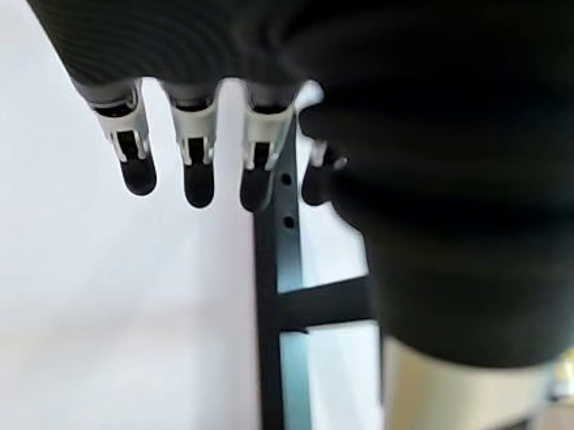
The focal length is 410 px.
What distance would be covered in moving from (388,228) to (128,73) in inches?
2.42

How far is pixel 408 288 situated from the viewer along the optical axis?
6.1 cm

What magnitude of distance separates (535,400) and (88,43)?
0.325ft

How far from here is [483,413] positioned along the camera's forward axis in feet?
0.211

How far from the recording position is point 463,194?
0.172 feet

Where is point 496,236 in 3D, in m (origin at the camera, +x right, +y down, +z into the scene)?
(0.025, 0.003, 0.051)

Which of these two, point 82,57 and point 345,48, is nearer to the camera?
point 345,48

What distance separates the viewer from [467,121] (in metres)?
0.047

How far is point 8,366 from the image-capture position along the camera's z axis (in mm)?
175

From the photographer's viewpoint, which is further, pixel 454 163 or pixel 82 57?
pixel 82 57

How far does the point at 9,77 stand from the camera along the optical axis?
20.6 cm

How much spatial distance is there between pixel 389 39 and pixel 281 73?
31 millimetres

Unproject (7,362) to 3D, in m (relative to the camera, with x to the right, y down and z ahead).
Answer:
(-0.132, 0.069, 0.176)

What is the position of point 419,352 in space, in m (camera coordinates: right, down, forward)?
(0.021, 0.022, 0.065)

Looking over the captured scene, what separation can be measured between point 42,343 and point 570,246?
213 millimetres

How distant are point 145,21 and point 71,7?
12 millimetres

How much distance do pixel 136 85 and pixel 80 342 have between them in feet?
0.466

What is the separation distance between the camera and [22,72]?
21.0cm

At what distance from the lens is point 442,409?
6.6 centimetres

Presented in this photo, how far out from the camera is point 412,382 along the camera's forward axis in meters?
0.067
